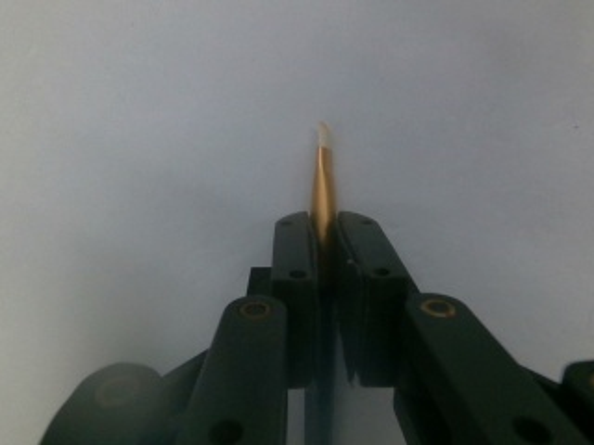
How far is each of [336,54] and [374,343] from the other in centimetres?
7.5

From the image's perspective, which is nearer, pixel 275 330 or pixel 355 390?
pixel 275 330

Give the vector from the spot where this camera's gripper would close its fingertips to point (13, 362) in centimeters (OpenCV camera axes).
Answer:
(-8.7, 3.4, 0.0)

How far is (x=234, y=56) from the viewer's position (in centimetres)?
10.8

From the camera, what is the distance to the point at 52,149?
0.110 m

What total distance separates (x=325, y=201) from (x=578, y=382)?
67 mm

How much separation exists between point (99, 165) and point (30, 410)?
0.239 feet

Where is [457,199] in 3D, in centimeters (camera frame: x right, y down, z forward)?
(4.3, -0.6, 10.8)

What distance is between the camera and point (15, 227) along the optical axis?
111 millimetres

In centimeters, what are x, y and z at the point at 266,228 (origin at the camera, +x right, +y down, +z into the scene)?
(-0.8, 0.2, 11.0)

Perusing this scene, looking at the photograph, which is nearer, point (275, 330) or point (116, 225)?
point (275, 330)

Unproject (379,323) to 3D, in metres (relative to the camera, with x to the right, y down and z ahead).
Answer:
(0.015, 0.018, 0.072)

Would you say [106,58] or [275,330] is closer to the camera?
[275,330]

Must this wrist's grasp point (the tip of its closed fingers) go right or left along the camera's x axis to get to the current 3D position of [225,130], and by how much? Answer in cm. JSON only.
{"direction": "left", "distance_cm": 2.6}

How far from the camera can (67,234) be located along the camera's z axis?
11.1 centimetres

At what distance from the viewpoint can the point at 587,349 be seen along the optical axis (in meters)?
0.109

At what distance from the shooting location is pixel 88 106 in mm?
109

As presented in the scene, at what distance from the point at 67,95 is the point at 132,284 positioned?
5.5 centimetres

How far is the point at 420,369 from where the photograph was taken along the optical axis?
6.2cm

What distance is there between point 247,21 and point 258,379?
0.093 m

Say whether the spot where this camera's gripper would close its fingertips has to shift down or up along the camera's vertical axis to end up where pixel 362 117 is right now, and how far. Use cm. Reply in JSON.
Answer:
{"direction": "up", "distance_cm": 3.4}

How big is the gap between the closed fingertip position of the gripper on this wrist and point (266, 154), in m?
0.029

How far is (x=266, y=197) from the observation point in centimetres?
10.9

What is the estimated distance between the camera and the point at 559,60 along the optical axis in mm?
107

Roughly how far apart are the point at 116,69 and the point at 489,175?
105 mm
